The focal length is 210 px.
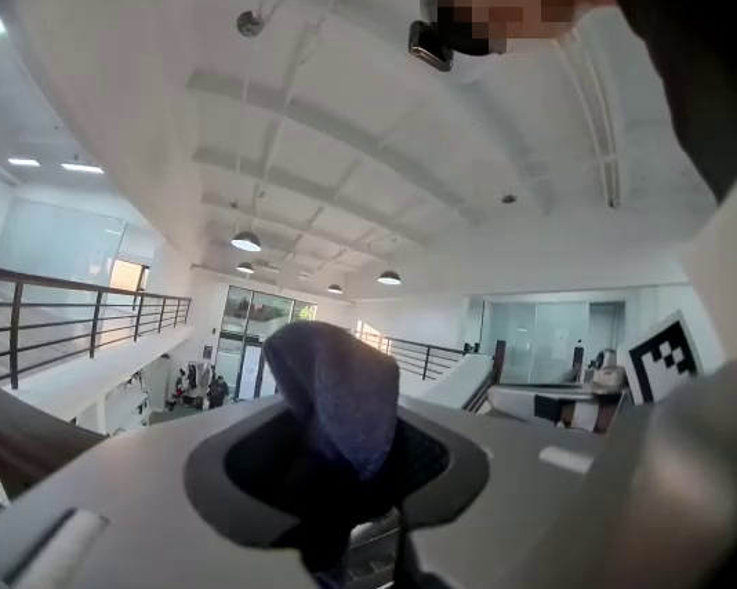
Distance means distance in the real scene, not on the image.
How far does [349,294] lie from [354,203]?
3.738 metres

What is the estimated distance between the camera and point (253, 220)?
4.199 metres

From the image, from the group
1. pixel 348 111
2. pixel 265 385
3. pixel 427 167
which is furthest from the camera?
pixel 265 385

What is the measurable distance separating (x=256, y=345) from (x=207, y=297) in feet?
7.135

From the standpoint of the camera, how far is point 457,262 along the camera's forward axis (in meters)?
3.914

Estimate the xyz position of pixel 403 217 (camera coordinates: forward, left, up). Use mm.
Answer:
(3939, -711, 1512)

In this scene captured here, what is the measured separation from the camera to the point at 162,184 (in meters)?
1.737

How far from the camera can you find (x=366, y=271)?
629.8 centimetres

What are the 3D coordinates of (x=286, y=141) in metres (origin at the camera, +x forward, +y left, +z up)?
(2.305, 1.061, 2.124)

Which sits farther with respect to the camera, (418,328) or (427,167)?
(418,328)

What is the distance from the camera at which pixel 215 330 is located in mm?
5107

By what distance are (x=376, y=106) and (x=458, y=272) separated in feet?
10.093

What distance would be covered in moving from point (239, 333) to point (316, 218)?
172.90 inches

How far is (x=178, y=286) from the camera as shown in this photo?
3759mm

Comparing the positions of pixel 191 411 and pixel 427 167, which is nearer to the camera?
pixel 427 167

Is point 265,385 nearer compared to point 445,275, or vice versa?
point 445,275

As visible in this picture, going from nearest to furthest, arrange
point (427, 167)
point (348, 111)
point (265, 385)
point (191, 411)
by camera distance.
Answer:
point (348, 111) < point (427, 167) < point (191, 411) < point (265, 385)

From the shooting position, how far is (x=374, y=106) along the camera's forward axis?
5.862 ft

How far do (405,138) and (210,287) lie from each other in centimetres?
614.4

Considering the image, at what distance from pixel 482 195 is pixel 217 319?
7.074 metres

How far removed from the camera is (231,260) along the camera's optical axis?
5322 millimetres

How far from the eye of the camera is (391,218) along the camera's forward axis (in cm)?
406.4

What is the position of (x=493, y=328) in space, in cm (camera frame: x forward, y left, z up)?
(467.4, -302.1, -81.5)
